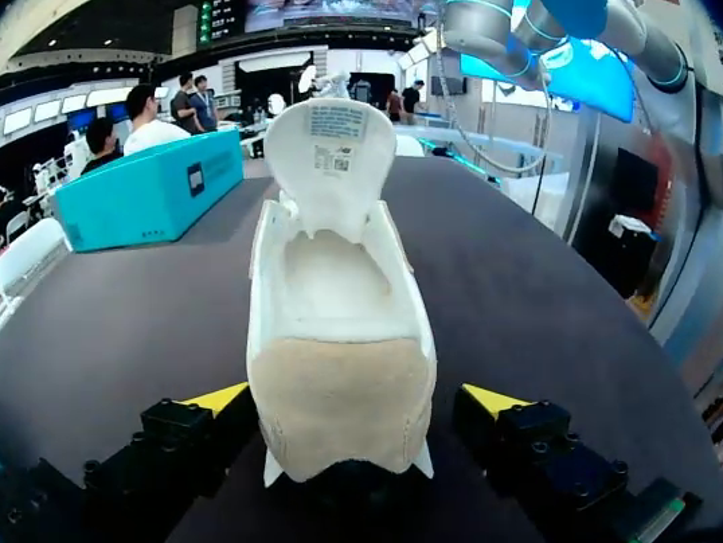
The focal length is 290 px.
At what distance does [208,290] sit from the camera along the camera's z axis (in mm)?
272

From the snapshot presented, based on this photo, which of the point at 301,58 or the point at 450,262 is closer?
the point at 450,262

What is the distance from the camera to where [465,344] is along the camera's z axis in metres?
0.221

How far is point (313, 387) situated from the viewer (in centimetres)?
7.6

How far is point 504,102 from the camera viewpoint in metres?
3.362

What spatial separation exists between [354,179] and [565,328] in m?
0.250

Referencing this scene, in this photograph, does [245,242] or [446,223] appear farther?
[446,223]

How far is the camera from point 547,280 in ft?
1.001

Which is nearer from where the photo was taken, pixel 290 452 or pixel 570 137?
pixel 290 452

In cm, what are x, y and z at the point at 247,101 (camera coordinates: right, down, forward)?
(-274.5, -418.6, 565.6)

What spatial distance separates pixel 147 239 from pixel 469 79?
5.635 m

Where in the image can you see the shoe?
[333,329]

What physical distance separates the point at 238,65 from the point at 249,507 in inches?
317.32

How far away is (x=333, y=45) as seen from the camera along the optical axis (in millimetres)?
5415

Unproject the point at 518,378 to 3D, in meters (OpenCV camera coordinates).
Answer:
(0.124, 0.083, 0.188)

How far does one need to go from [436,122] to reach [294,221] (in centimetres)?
483.7

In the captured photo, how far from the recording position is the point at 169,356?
194 millimetres

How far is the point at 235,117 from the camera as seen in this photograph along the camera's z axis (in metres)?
2.963
